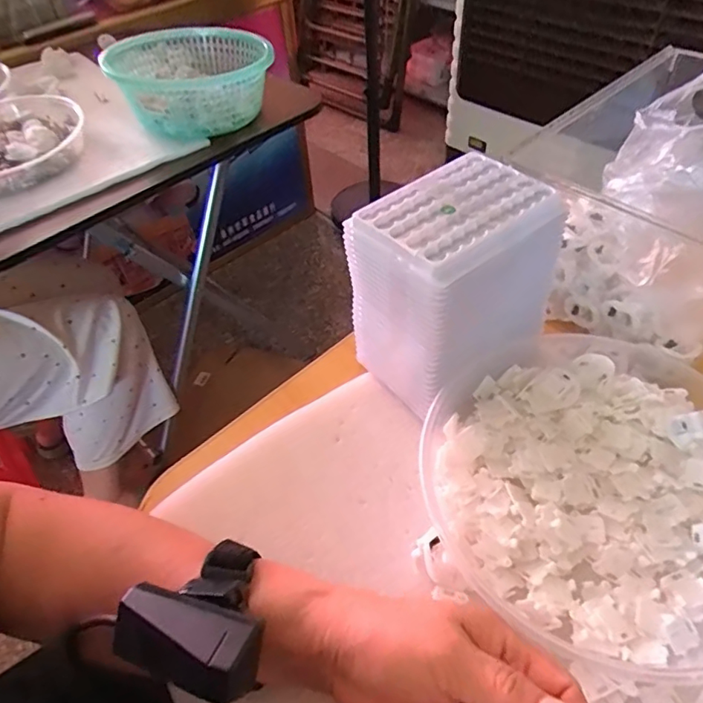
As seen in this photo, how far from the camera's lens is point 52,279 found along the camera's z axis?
2.967 ft

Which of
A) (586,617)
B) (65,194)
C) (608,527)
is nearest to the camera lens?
(586,617)

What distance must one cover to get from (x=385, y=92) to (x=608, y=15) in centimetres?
90.7

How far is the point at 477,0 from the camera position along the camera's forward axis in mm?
1176

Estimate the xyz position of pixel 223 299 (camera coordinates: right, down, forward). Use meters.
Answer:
(-0.331, -0.133, 1.345)

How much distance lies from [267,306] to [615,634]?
1.358 m

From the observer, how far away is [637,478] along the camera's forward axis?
353mm

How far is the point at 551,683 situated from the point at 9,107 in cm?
100.2

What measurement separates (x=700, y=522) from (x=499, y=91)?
1.210 m

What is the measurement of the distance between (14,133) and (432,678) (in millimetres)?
894

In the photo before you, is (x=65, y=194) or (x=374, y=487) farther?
(x=65, y=194)

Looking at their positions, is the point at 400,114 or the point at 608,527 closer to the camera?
the point at 608,527

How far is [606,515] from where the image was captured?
342 mm

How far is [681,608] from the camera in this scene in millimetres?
303

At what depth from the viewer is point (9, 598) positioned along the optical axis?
0.277 m

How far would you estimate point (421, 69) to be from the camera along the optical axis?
2.071 m

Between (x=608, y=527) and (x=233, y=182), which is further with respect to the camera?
(x=233, y=182)

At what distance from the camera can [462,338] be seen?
363 millimetres

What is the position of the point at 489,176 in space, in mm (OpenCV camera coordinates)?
(99, -125, 374)

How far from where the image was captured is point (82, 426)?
944 millimetres

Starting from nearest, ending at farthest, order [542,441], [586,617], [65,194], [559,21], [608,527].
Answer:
1. [586,617]
2. [608,527]
3. [542,441]
4. [65,194]
5. [559,21]

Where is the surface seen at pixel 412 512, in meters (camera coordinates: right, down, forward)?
(0.042, 0.111, 0.359)

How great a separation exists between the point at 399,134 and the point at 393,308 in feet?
6.054
